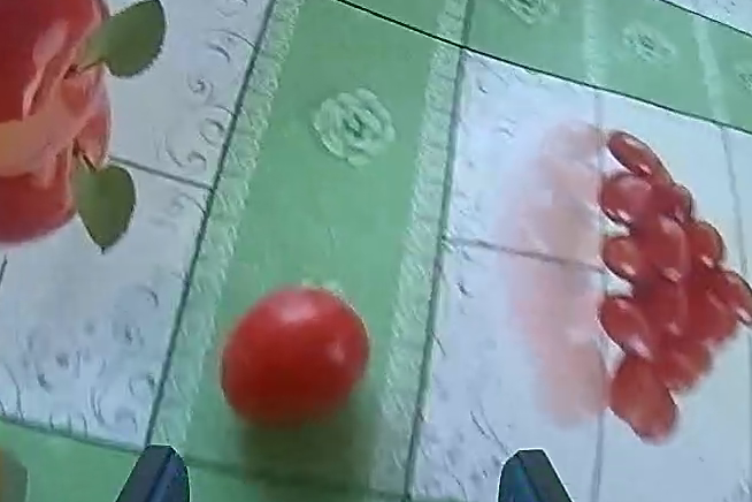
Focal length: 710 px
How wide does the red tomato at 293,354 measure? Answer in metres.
0.031 m.
